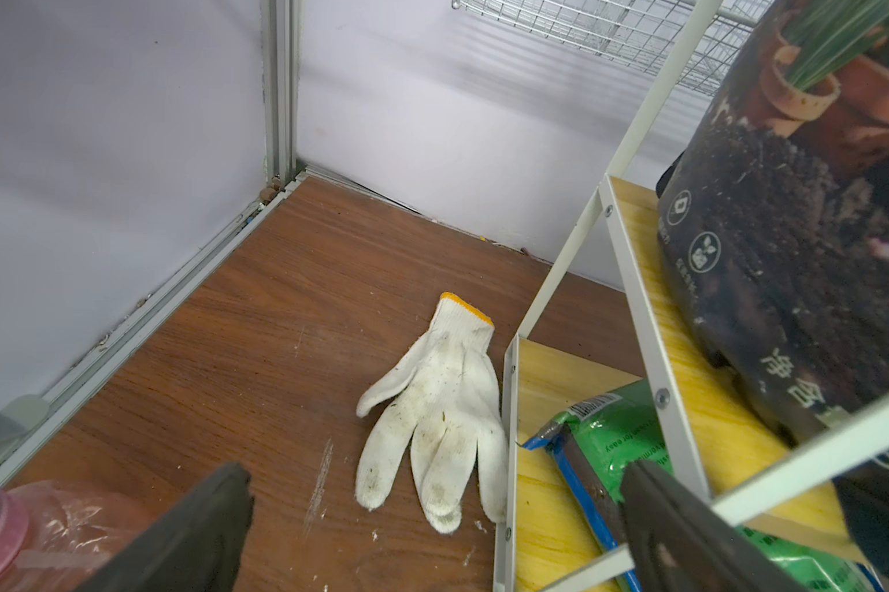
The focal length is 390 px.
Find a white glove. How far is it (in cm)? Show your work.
Location: (445, 408)
Edge pixels: (430, 523), (432, 318)
Size in the image = sqrt((432 - 430)^2 + (523 - 318)^2) = 205 px
True size ≈ 16.6 cm
Distance = focal length * true size / size in the image = 390 * 16.6 / 205 = 31.6 cm
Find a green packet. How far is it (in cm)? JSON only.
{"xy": [604, 435], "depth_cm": 25.5}
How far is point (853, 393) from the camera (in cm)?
11.3
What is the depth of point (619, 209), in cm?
23.6
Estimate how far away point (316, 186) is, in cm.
53.3
